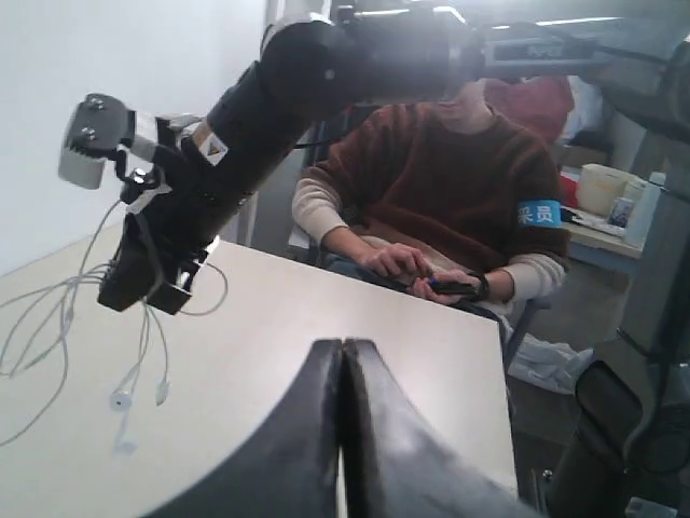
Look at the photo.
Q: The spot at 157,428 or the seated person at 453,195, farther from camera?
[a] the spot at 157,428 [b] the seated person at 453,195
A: b
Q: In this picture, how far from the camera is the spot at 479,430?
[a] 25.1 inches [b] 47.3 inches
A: a
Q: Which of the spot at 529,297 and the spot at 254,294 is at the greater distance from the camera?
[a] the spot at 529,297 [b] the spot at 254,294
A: a
